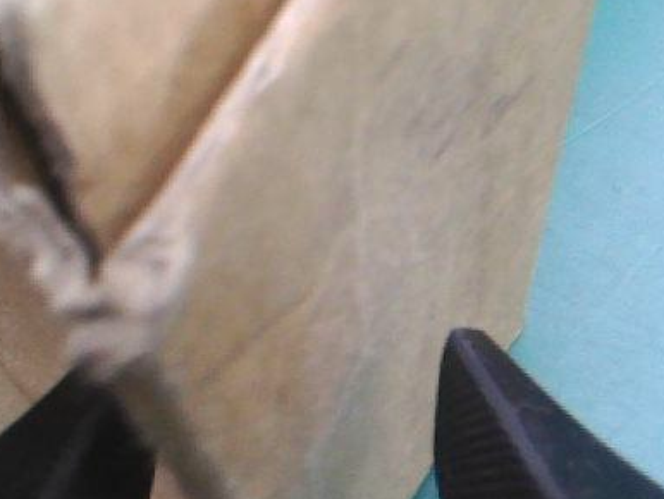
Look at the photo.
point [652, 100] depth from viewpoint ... 0.270 meters
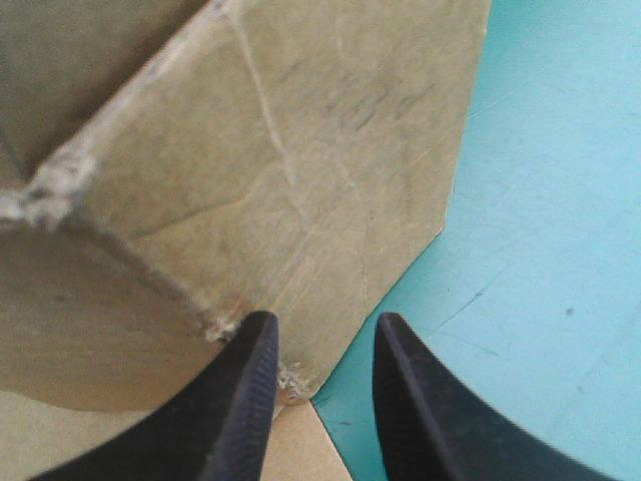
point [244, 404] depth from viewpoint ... 0.081 meters
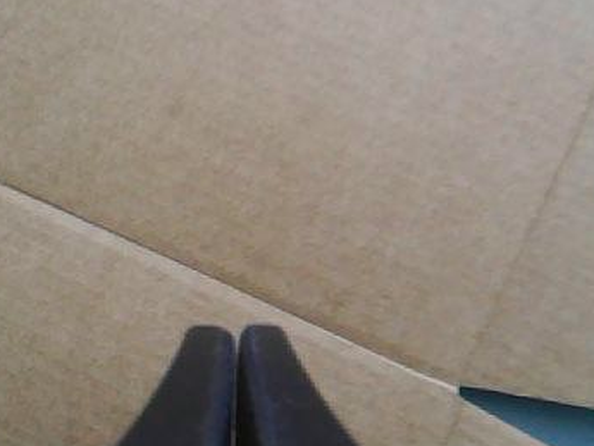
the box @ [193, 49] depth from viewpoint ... 0.277 meters
